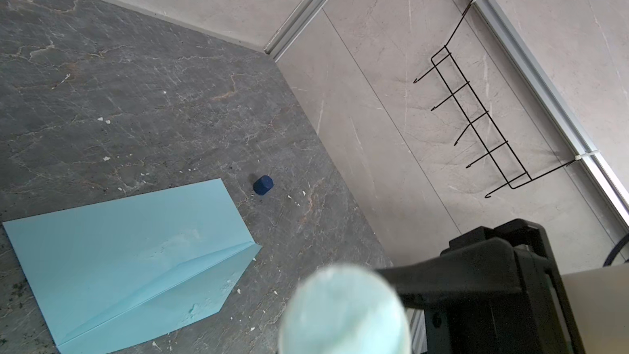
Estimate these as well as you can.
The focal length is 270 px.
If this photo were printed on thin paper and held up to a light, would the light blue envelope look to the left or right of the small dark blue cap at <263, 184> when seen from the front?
Left.
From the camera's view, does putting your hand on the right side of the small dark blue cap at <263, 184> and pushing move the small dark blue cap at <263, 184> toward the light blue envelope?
Yes.
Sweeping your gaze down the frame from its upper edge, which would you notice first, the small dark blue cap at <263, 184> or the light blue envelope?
The small dark blue cap.
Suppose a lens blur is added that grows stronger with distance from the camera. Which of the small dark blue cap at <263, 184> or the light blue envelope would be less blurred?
The light blue envelope.
